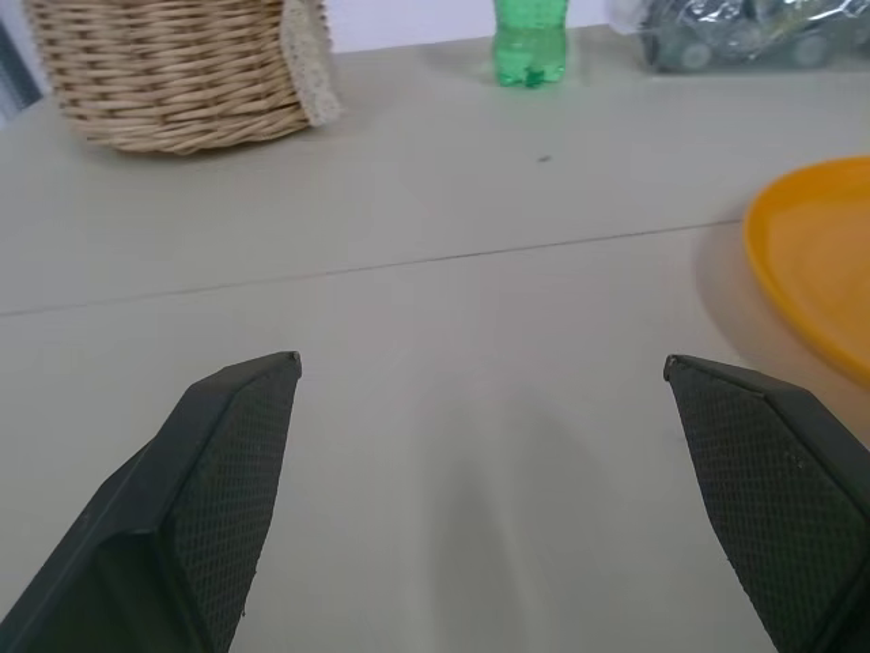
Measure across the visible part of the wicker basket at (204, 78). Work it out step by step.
Real size ≈ 18.9 cm
Edges: (48, 78), (333, 78)
Apparent size = 333 - 48 = 285 px
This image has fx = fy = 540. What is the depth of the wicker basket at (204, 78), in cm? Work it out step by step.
Depth = focal length × real size / apparent size = 540 × 18.9 / 285 = 35.8 cm
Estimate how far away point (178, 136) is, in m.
0.358
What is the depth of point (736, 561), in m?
0.078
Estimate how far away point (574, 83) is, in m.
0.440
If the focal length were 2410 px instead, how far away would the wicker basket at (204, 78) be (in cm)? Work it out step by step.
Depth = focal length × real size / apparent size = 2410 × 18.9 / 285 = 159.8 cm
